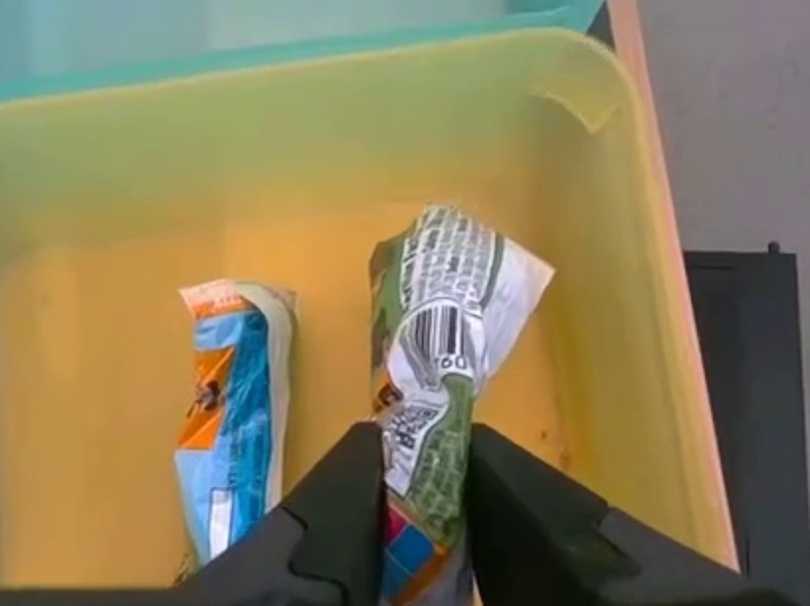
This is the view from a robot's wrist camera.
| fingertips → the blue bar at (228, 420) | 68 mm. |
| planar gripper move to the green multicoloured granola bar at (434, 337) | 1 mm right, then 24 mm up. |
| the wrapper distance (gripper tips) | 20 mm. |
